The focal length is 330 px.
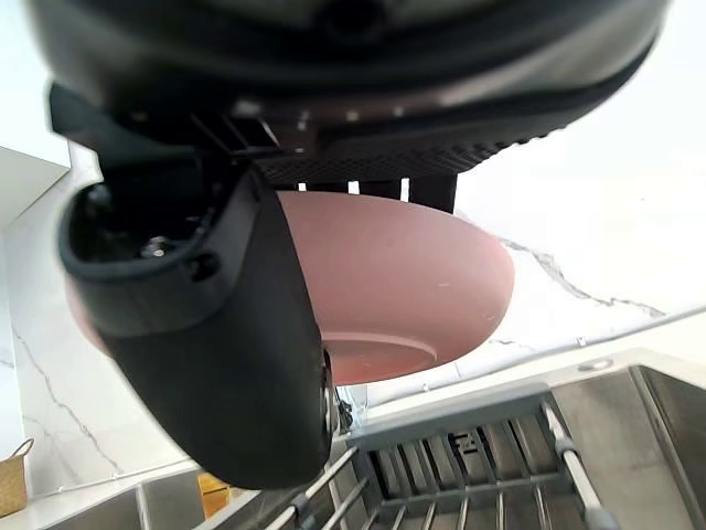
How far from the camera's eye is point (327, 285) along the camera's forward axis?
0.265 ft

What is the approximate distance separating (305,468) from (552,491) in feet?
0.911

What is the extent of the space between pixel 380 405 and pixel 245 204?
1.679 feet

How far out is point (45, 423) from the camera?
2.745 feet

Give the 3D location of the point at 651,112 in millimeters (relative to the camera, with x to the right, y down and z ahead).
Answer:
(376, -202, 417)

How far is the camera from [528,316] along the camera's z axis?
1.467 ft

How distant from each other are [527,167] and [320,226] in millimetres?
480

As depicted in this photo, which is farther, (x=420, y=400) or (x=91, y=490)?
(x=91, y=490)

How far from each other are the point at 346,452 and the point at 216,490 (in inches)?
10.02

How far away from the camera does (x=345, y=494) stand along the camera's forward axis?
0.327m

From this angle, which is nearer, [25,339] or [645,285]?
[645,285]

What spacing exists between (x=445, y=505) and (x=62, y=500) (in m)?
0.887

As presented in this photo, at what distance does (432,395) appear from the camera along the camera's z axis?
1.586ft

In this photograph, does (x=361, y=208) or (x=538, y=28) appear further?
(x=361, y=208)

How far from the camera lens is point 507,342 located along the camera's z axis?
45.4 centimetres

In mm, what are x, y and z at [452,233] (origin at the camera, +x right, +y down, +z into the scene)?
(25, -10, 87)

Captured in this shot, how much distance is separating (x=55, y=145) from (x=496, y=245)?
1.162 m

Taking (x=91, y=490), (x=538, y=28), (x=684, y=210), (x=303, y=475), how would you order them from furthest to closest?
(x=91, y=490) → (x=684, y=210) → (x=303, y=475) → (x=538, y=28)

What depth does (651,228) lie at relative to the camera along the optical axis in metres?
0.405

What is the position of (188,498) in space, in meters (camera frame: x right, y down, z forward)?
(-0.250, 0.338, 0.491)

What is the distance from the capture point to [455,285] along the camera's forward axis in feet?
0.292

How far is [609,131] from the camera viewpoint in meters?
0.433

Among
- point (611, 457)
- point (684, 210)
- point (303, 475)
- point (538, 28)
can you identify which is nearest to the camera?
point (538, 28)
